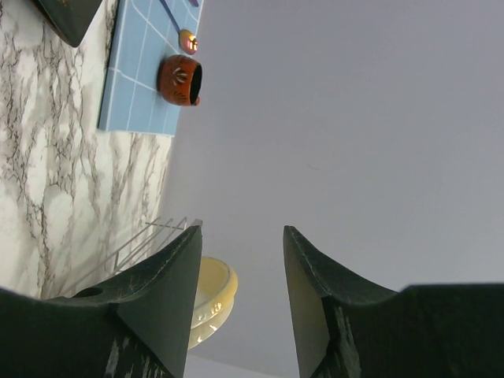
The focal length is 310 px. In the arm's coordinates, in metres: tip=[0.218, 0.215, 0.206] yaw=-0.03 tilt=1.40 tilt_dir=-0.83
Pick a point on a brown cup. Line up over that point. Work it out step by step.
Brown cup: at (181, 74)
Where the gripper would land: left of the picture
Offset right in the picture: about 0.144 m
Offset up in the picture: about -0.360 m
Picture right, in the arm's axes = (cos(yaw), sin(yaw)) = (cos(-0.03), sin(-0.03)) = (1.000, -0.030)
Picture up, in the arm's axes = (-sin(yaw), cos(yaw)) = (0.030, 1.000)
Move = offset right * picture right + offset up * picture up = 0.144 * (1.000, -0.030) + (-0.360) * (0.030, 1.000) = (0.133, -0.364) m
Target = tip + move = (0.218, 0.215) + (0.133, -0.364) = (0.351, -0.149) m
Distance to move = sqrt(0.133^2 + (-0.364)^2) = 0.388 m
Lined up already (within 0.02 m)? 0.388 >= 0.02, so no
